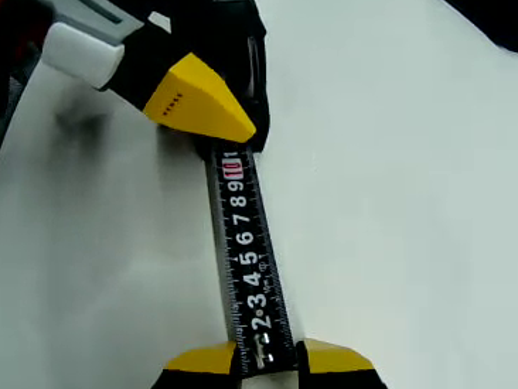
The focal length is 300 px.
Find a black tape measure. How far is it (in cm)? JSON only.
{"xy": [258, 317], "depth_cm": 11.9}
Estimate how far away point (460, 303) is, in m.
0.131
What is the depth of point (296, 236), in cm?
15.2
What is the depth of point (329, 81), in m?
0.208
